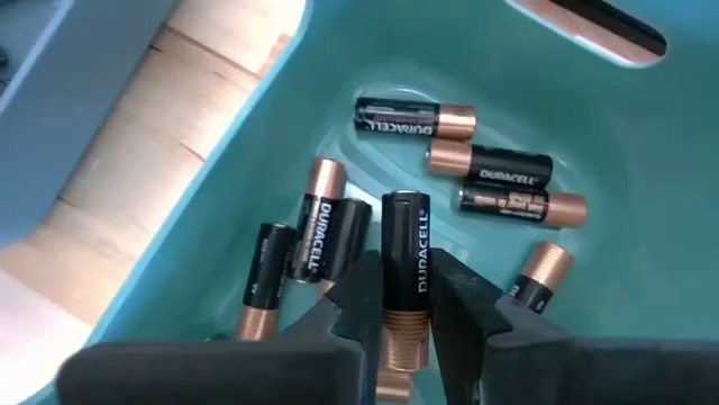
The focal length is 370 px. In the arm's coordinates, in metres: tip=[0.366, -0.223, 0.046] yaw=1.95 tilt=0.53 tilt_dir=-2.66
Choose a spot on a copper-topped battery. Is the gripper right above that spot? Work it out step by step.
Copper-topped battery: at (404, 270)
Where the gripper would land: (399, 269)
Error right in the image ≈ 0.001 m
Error up in the image ≈ 0.000 m
Image right, in the arm's axes = (cos(yaw), sin(yaw)) = (cos(1.95), sin(1.95)) = (-0.370, 0.929)
Image up, in the arm's axes = (-sin(yaw), cos(yaw)) = (-0.929, -0.370)
Move = error right · image right + error up · image up = 0.001 · (-0.370, 0.929) + 0.000 · (-0.929, -0.370) = (0.000, 0.001) m
Target = tip + move = (0.366, -0.223) + (0.000, 0.001) = (0.366, -0.222) m
Length of the move = √(0.000² + 0.001²) = 0.001 m
Lined up (within 0.02 m)? 0.001 < 0.02, so yes
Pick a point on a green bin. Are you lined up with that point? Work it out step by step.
Green bin: at (226, 203)
Where the gripper would land: (399, 269)
Error right in the image ≈ -0.058 m
Error up in the image ≈ 0.022 m
Image right, in the arm's axes = (cos(yaw), sin(yaw)) = (cos(1.95), sin(1.95)) = (-0.370, 0.929)
Image up, in the arm's axes = (-sin(yaw), cos(yaw)) = (-0.929, -0.370)
Move = error right · image right + error up · image up = -0.058 · (-0.370, 0.929) + 0.022 · (-0.929, -0.370) = (0.001, -0.062) m
Target = tip + move = (0.366, -0.223) + (0.001, -0.062) = (0.367, -0.285) m
Length of the move = √(0.001² + (-0.062)²) = 0.062 m
Lined up (within 0.02 m)? 0.062 ≥ 0.02, so no
